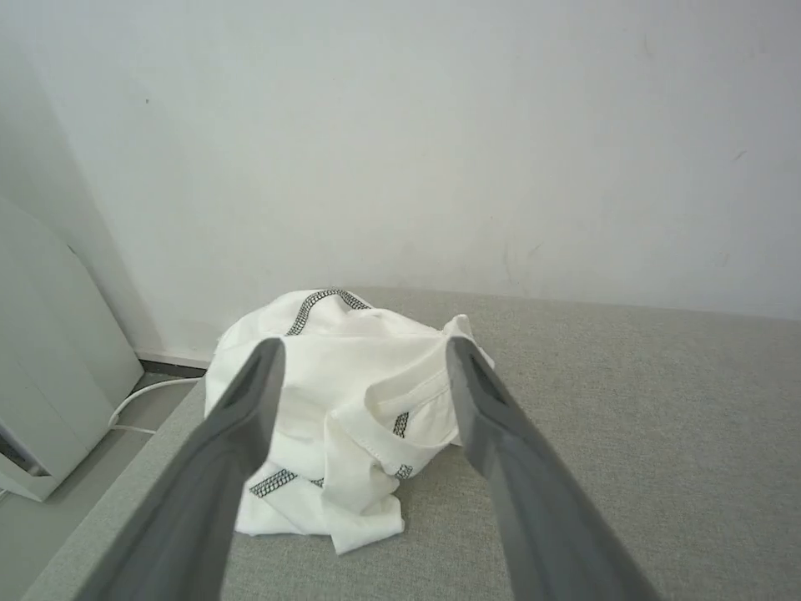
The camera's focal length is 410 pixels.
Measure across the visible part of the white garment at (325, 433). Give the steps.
Physical span ≈ 16.3 cm
Opposite edges: (305, 533), (354, 295)
Span in the image = √((354 - 305)² + (533 - 295)²) = 243 px
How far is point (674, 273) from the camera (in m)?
0.53
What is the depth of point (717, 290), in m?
0.53
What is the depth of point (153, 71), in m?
0.57
